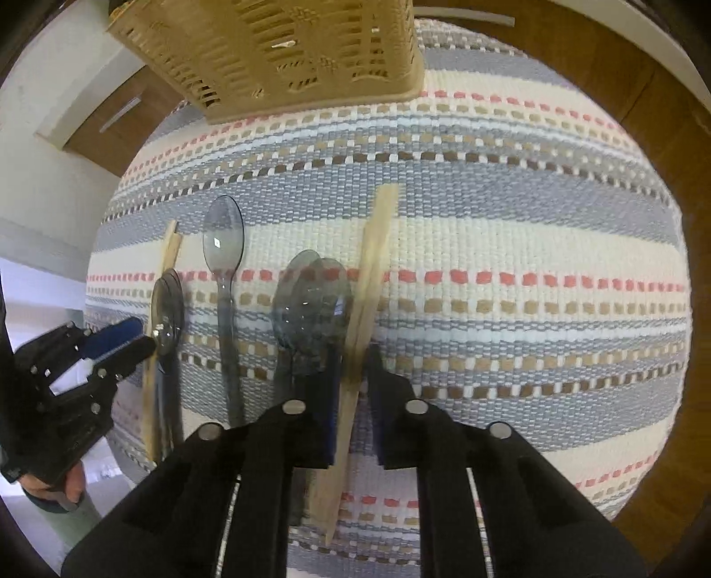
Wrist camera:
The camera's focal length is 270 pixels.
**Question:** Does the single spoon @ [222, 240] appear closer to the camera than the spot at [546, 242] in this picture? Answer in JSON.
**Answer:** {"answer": false}

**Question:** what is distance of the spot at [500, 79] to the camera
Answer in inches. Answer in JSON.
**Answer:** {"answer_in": 5.3}

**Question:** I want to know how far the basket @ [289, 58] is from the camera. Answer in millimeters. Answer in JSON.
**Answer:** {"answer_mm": 117}

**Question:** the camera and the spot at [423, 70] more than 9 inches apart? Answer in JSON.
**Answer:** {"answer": false}

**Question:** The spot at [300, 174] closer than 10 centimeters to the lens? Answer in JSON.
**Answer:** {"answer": false}

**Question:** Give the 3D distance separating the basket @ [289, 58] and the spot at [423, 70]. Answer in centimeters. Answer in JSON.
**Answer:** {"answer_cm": 9.6}

